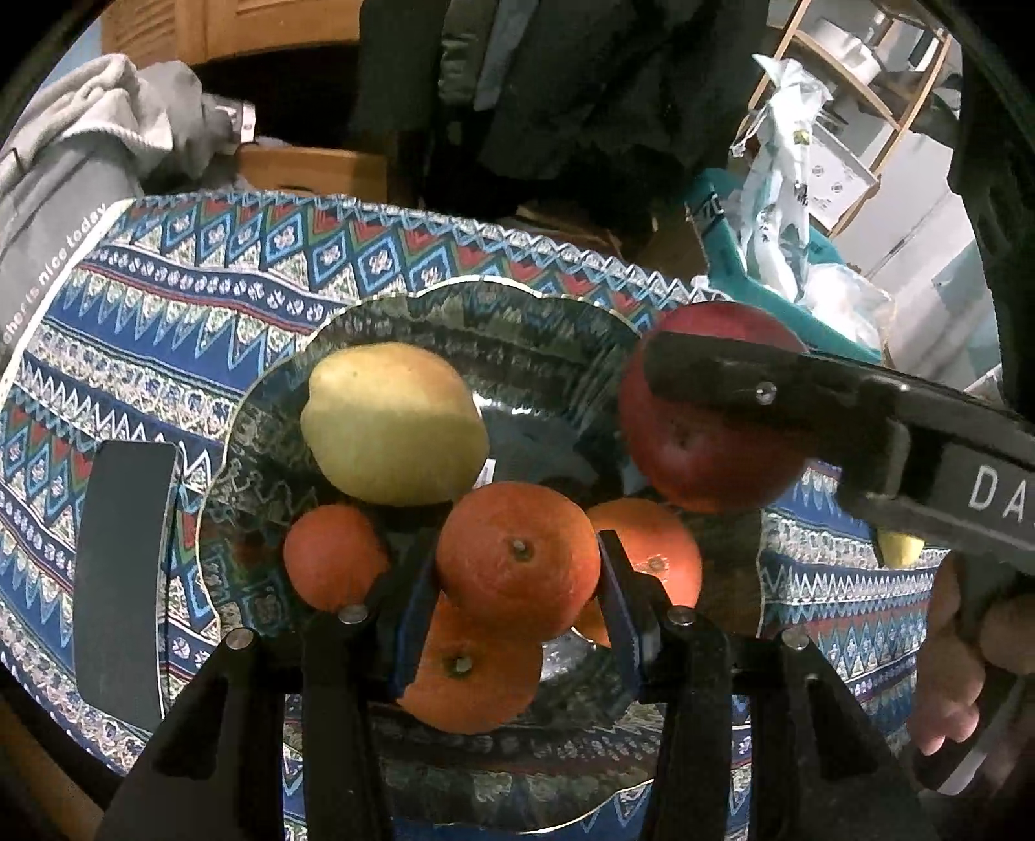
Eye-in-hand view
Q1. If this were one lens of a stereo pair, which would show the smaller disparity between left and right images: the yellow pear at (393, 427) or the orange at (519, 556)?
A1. the yellow pear

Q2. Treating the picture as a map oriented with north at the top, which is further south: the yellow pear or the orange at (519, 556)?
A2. the orange

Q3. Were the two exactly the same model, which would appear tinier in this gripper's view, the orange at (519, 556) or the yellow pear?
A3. the yellow pear

